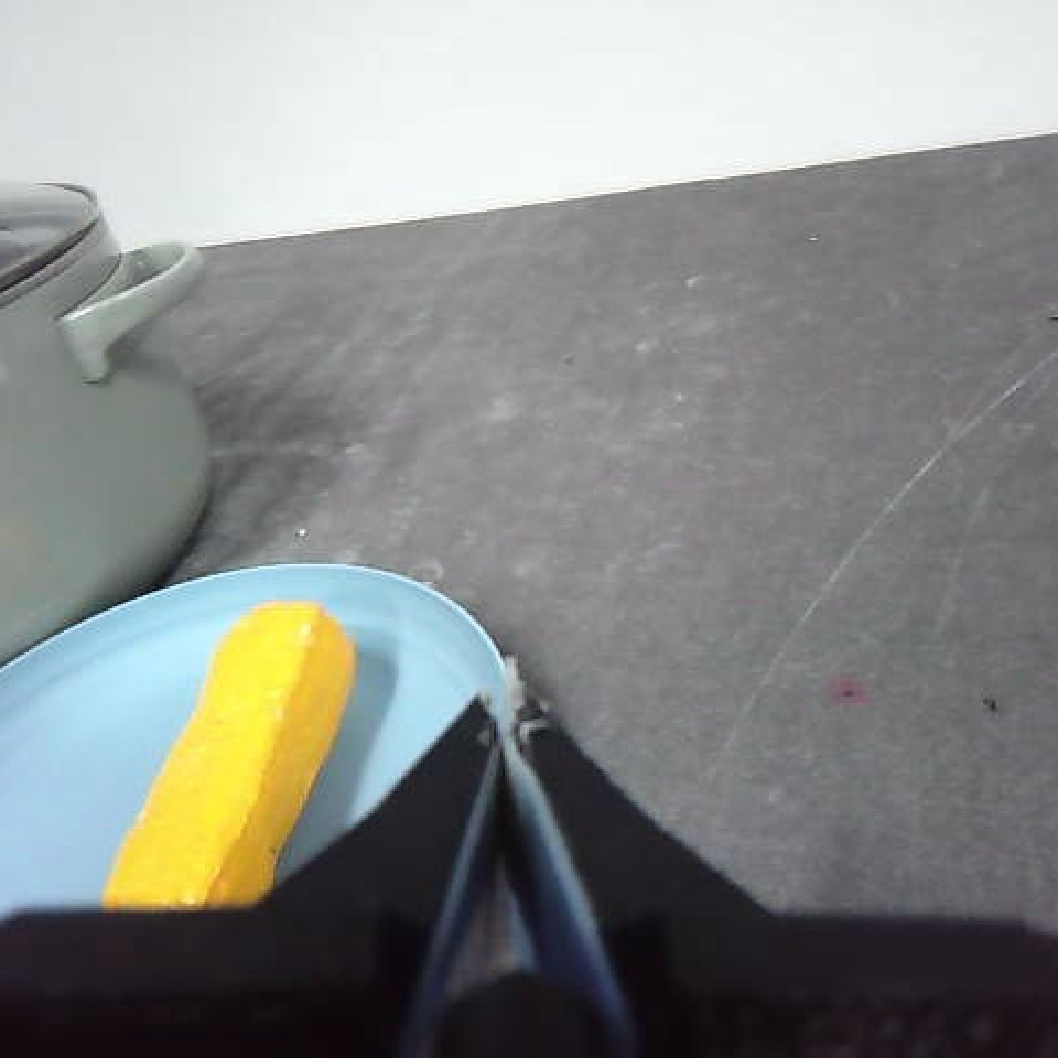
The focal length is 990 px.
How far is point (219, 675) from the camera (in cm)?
29.2
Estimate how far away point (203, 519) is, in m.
0.452
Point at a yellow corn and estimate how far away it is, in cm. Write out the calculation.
Location: (230, 792)
Edges: (176, 738), (305, 801)
Size in the image = sqrt((305 - 176)**2 + (801 - 738)**2) = 144 px
True size ~ 3.9 cm
Distance = focal length * true size / size in the image = 990 * 3.9 / 144 = 26.8 cm
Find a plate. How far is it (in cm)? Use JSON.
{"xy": [9, 803], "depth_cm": 31.0}
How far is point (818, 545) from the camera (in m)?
0.349
